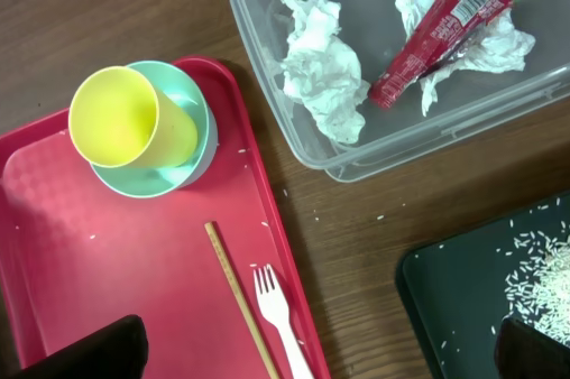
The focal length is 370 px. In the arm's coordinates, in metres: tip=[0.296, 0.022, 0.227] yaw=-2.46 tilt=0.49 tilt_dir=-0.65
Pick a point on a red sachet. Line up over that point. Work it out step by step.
Red sachet: pixel (437, 45)
Spot straight below the gripper: (355, 252)
Gap right in the picture ≈ 0.066 m
Gap up in the picture ≈ 0.170 m
Picture right, in the arm's axes = (cos(yaw), sin(yaw)) = (cos(-2.46), sin(-2.46)) = (-0.777, -0.630)
Picture up, in the arm's axes = (-sin(yaw), cos(yaw)) = (0.630, -0.777)
Move = gap right * picture right + gap up * picture up = 0.066 * (-0.777, -0.630) + 0.170 * (0.630, -0.777) = (0.056, -0.174) m
Target = tip + move = (0.296, 0.022) + (0.056, -0.174) = (0.352, -0.152) m
Length of the move = sqrt(0.056^2 + (-0.174)^2) = 0.183 m
Lined up already (within 0.02 m)? 0.183 >= 0.02, so no
